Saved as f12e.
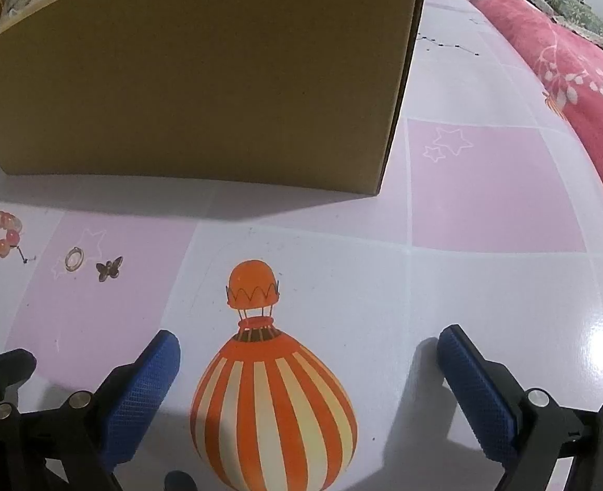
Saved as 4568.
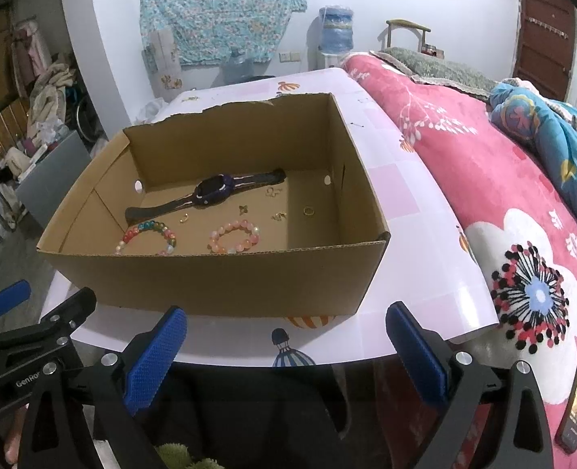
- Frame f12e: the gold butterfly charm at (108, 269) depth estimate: 5.3in
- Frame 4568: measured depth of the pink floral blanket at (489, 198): 9.3in
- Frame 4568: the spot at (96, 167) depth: 9.2in
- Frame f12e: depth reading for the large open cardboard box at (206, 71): 4.0in
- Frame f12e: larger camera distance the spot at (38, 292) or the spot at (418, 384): the spot at (38, 292)
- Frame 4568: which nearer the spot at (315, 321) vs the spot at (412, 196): the spot at (315, 321)
